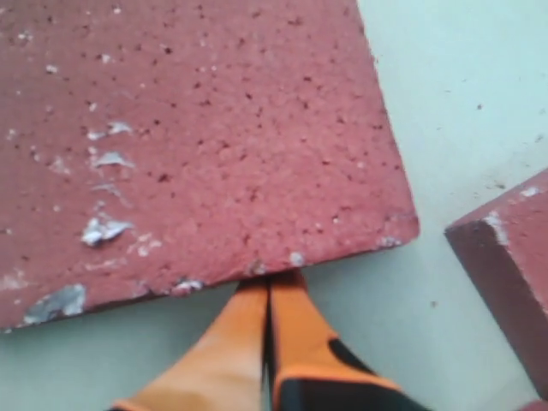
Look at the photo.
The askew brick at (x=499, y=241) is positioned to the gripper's right.
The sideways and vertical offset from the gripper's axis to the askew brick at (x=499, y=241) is 11 centimetres to the right and 3 centimetres down.
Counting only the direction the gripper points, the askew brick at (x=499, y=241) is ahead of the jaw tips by 9 centimetres.
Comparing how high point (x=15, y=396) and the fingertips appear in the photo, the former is lower.
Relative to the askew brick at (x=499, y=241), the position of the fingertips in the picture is lower.
